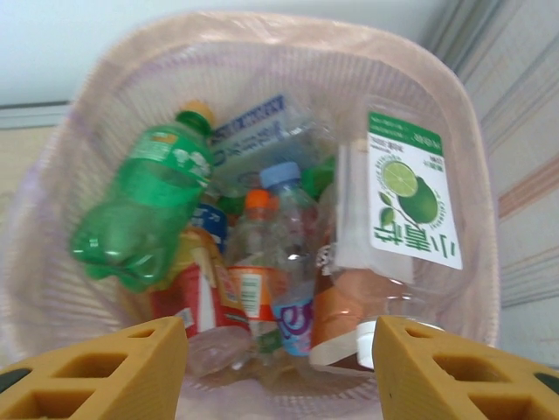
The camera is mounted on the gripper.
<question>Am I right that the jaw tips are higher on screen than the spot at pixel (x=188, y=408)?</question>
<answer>yes</answer>
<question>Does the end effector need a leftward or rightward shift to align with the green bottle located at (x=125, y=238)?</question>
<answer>left</answer>
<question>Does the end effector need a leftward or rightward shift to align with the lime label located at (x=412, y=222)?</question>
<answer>right</answer>
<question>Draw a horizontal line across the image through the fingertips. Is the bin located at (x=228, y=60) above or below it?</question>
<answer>above</answer>
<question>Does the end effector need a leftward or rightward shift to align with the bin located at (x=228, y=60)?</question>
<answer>left</answer>
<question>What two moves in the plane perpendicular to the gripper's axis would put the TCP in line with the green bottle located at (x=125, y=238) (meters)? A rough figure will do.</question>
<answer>left: 0.09 meters and down: 0.03 meters</answer>
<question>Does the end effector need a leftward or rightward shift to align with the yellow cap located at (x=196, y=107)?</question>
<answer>left</answer>
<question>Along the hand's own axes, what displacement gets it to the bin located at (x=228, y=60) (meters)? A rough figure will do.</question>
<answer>left: 0.04 meters, up: 0.05 meters and forward: 0.23 meters</answer>
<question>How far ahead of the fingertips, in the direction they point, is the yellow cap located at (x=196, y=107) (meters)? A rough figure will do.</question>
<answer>0.23 meters</answer>
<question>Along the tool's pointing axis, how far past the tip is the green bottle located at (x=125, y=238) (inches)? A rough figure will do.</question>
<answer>4 inches</answer>
